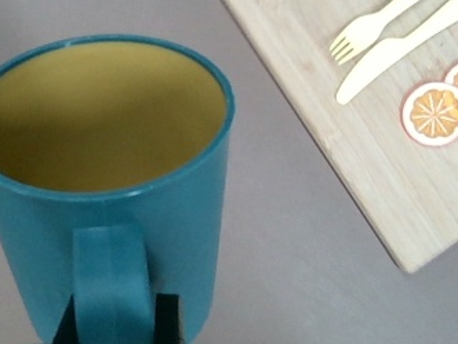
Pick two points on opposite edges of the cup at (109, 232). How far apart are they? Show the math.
Real size ≈ 7.0 cm
Opposite edges: (11, 271), (223, 188)
Size in the image = √((223 − 11)² + (271 − 188)²) = 228 px
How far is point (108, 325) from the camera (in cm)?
12.6
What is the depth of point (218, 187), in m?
0.158
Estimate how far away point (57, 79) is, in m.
0.192
